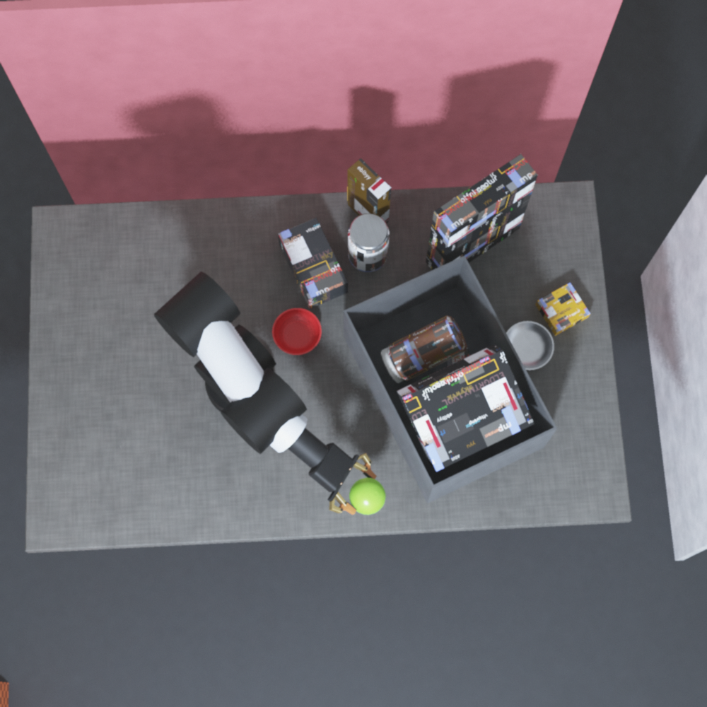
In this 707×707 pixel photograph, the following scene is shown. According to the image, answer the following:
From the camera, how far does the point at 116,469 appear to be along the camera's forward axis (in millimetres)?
2529

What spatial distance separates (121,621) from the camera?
10.172 ft

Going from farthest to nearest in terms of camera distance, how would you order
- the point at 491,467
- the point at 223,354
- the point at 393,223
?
the point at 393,223
the point at 491,467
the point at 223,354

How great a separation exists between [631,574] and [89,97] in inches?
67.03

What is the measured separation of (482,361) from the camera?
2.354m

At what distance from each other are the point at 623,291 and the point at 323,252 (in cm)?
107.2

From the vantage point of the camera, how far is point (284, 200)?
2.689 metres

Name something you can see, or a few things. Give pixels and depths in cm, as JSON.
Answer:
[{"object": "bowl", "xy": [296, 331], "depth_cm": 260.5}]

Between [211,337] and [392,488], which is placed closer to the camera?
[211,337]

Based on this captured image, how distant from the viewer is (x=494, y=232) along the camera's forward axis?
256.9 cm

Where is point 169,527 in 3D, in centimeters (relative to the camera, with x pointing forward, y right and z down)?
(249.7, -36.0, 34.0)

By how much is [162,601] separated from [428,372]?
989mm

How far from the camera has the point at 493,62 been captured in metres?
2.621

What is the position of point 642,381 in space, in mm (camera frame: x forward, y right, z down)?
(3273, 739, 71)

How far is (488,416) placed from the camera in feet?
7.787

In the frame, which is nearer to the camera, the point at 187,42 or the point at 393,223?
the point at 187,42

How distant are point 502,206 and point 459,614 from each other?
1131 millimetres

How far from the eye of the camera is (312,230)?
8.543 feet
